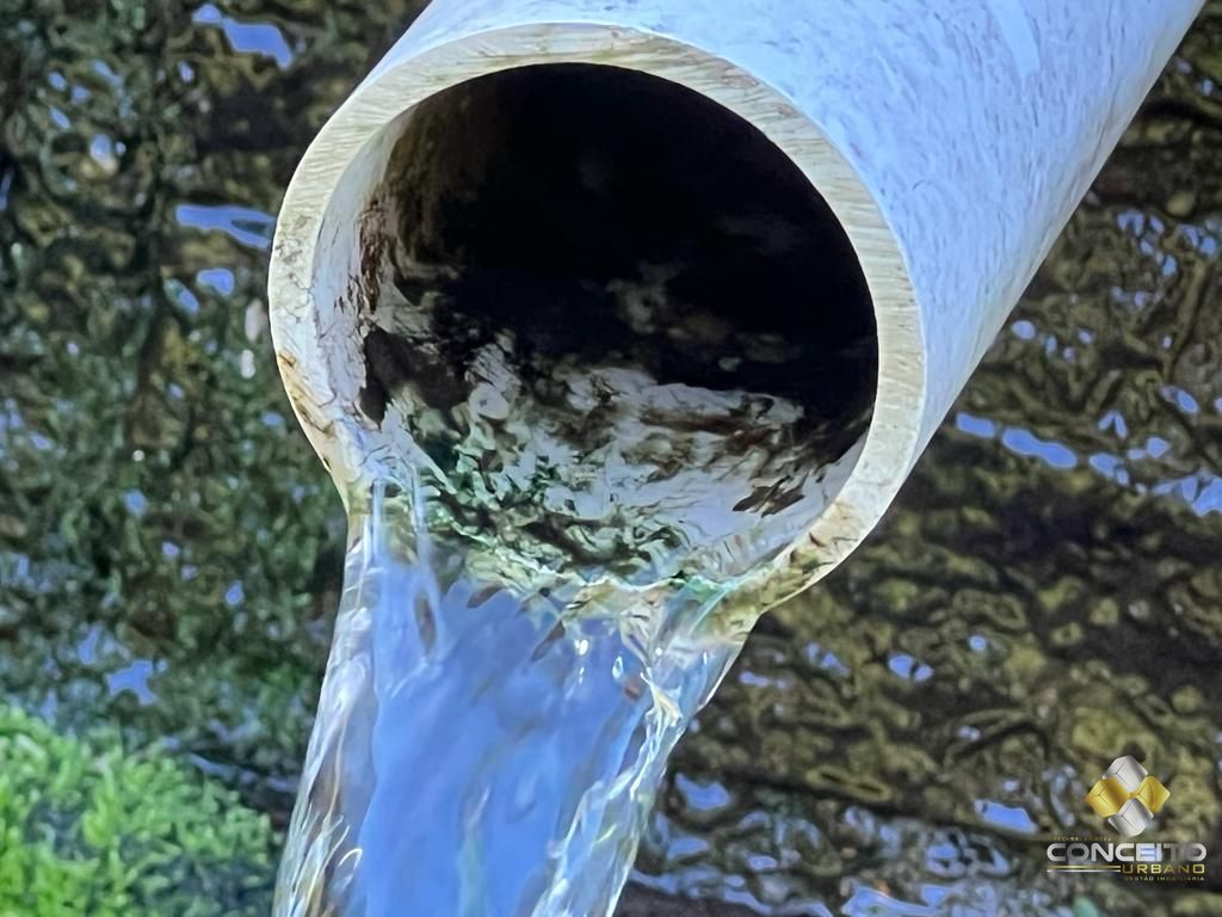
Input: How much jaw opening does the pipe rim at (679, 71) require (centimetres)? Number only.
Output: 10.8
